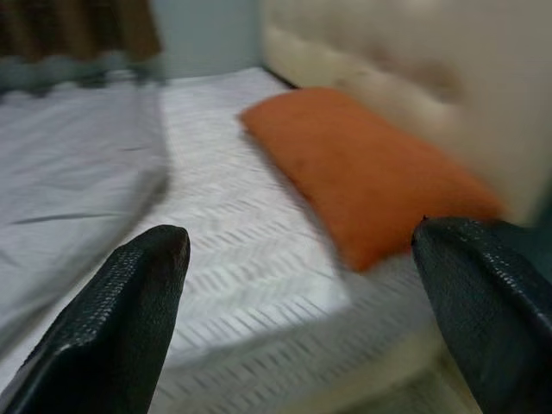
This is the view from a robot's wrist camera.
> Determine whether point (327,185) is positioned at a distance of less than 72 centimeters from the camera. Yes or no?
yes
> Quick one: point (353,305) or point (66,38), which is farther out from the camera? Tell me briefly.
It's point (66,38).
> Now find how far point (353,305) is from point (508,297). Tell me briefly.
Somewhere around 42.1 centimeters.
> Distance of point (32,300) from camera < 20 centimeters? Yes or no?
no
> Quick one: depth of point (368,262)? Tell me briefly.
About 42.0 centimeters from the camera.
